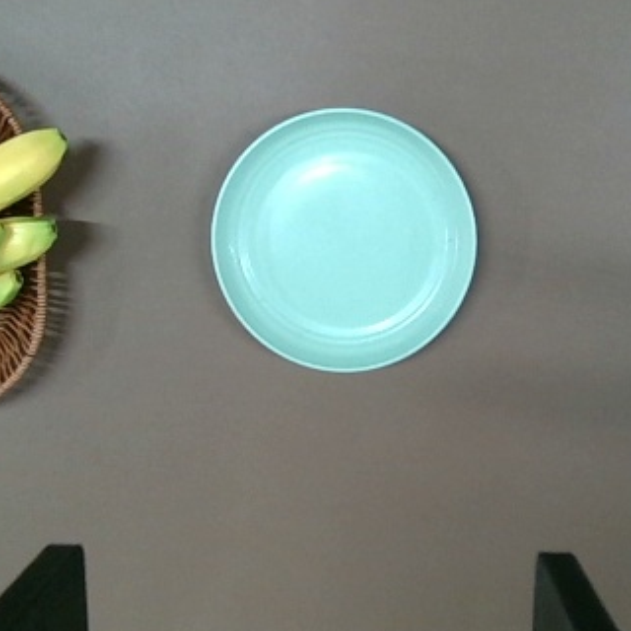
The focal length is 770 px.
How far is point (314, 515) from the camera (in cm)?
64.4
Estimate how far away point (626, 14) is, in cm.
55.4
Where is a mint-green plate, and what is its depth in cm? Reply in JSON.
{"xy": [342, 217], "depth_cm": 58.9}
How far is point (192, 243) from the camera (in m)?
0.602
